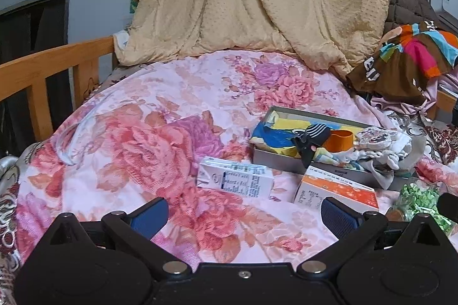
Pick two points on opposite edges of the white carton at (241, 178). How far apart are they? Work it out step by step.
Real size ≈ 11.2 cm
Endpoints: (198, 171), (273, 184)
Size in the image = √((273 - 198)² + (184 - 171)²) = 76 px
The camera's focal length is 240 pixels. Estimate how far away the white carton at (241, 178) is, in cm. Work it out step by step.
Distance = focal length · real size / size in the image = 240 · 11.2 / 76 = 35.4 cm
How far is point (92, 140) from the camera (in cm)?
27.1
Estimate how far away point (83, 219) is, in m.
0.20
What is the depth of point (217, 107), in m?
0.61
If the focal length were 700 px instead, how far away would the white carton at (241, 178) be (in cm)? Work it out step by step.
Distance = focal length · real size / size in the image = 700 · 11.2 / 76 = 103.2 cm
